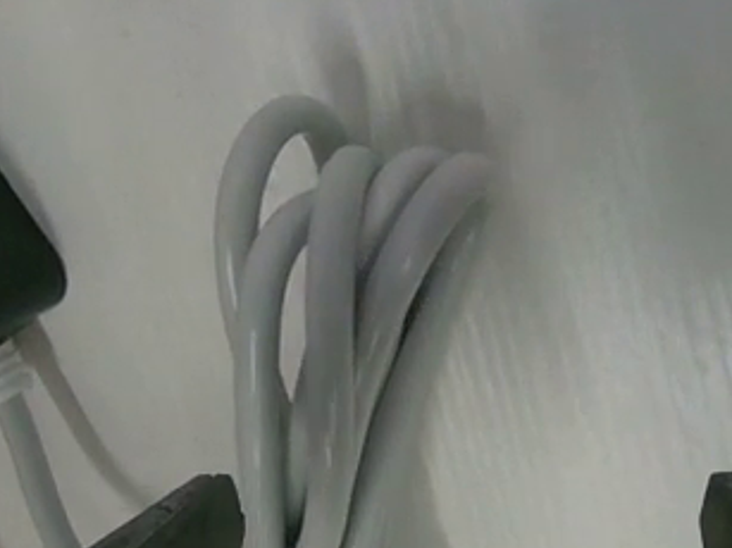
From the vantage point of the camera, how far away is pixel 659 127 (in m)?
0.163

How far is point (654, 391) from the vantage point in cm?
18.1

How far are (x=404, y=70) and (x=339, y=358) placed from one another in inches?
2.18

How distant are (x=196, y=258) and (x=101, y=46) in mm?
44

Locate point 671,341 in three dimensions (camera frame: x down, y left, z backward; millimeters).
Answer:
(12, -54, -176)

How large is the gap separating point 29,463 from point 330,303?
12.2cm

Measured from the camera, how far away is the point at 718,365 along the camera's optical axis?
17.4 centimetres

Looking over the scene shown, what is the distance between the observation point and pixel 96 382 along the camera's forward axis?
24.0 cm

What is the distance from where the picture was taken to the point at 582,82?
166 mm

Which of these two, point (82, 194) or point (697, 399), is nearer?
point (697, 399)

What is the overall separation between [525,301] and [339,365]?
0.156 ft

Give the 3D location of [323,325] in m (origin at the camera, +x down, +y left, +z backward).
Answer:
(0.008, 0.006, -0.151)

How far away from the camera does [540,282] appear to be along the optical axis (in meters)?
0.183

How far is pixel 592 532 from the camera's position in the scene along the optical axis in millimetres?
199

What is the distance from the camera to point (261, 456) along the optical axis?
0.522ft

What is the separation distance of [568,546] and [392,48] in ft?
0.337

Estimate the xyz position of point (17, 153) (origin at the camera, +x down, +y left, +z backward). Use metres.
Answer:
(-0.024, 0.071, -0.224)

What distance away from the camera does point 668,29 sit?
6.19 inches

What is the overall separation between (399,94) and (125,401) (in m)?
0.102

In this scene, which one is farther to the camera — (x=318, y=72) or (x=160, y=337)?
(x=160, y=337)
